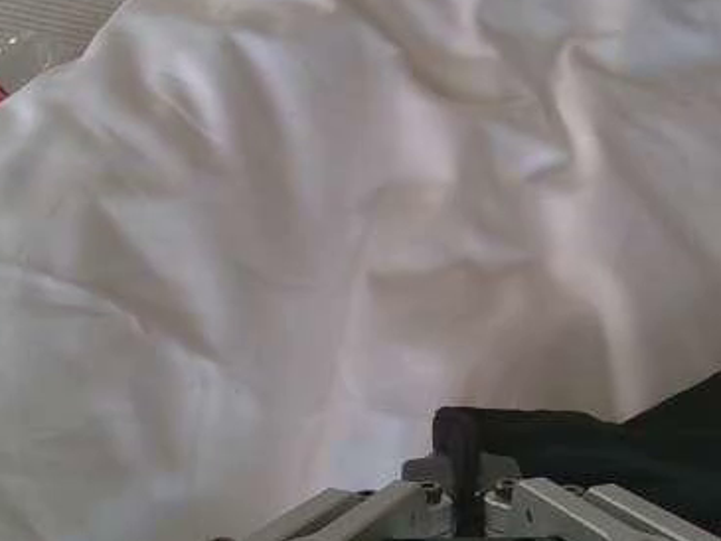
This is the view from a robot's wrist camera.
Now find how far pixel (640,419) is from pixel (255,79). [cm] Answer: 21.4 cm.
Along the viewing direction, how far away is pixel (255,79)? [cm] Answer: 34.6 cm.
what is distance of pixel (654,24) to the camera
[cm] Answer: 41.6 cm.
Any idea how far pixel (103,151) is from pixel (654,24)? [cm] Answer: 29.5 cm.
